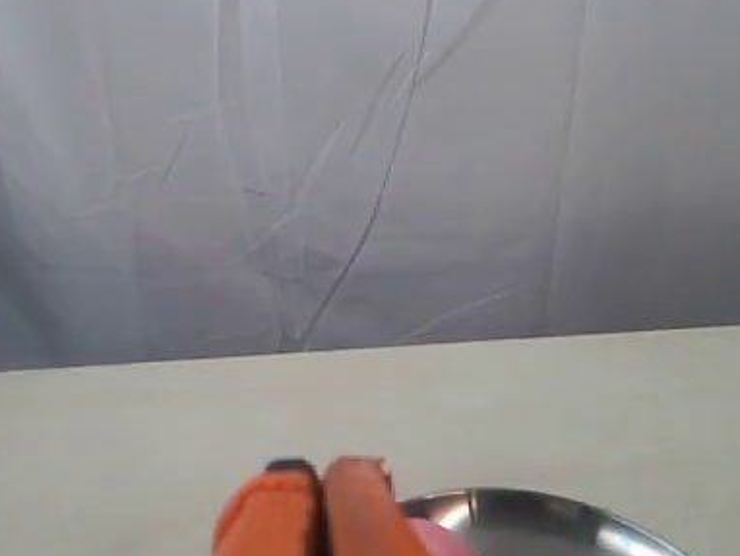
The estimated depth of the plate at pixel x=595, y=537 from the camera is 599 mm.
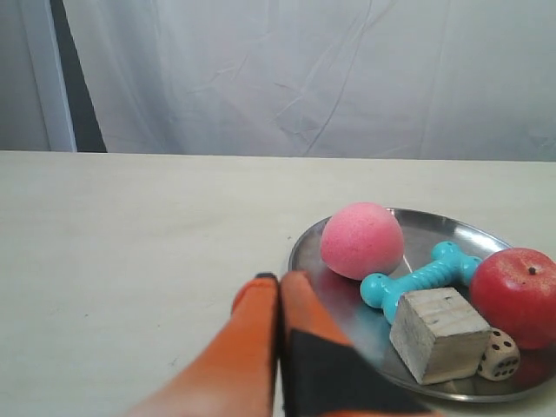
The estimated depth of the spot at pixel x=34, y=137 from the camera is 998 mm.
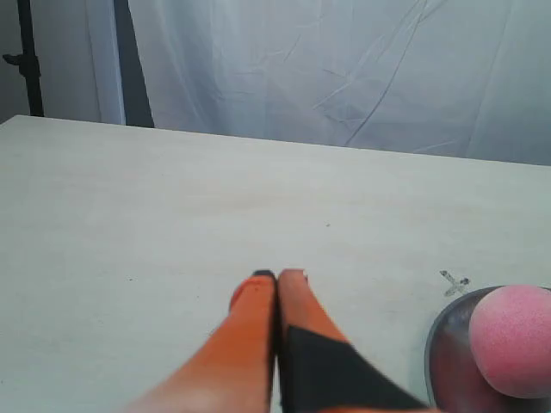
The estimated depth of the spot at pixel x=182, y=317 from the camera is 357 mm.
